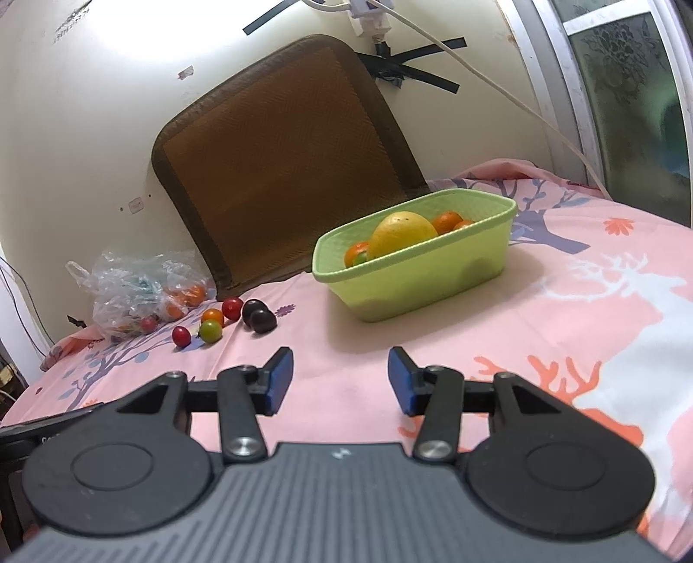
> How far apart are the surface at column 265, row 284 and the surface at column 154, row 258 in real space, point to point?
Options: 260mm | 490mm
260mm
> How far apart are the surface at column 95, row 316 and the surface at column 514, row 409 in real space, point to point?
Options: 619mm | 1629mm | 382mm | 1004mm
619mm
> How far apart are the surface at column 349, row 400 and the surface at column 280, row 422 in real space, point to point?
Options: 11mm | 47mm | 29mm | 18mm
47mm
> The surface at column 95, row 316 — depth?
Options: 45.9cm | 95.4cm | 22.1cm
45.9cm
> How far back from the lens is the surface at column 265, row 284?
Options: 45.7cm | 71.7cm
45.7cm
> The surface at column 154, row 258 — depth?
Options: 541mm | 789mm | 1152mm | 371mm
541mm
